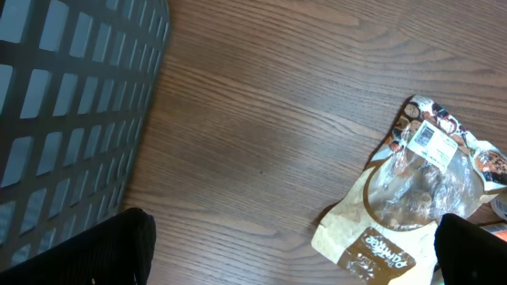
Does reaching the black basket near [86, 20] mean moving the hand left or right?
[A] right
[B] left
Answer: B
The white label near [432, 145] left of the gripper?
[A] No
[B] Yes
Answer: A
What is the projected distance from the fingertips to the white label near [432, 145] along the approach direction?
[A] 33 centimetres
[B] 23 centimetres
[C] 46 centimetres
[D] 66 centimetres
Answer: B
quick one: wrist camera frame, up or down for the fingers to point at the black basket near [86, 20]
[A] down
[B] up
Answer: B
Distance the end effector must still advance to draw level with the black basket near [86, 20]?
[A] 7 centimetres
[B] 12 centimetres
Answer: B
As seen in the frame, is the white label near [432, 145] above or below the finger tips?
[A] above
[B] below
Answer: A
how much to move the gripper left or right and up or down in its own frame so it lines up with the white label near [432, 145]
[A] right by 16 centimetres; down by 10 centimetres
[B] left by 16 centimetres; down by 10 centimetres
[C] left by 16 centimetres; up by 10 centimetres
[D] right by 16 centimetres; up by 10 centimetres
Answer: A
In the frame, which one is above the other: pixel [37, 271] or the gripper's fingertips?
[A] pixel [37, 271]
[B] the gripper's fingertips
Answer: B
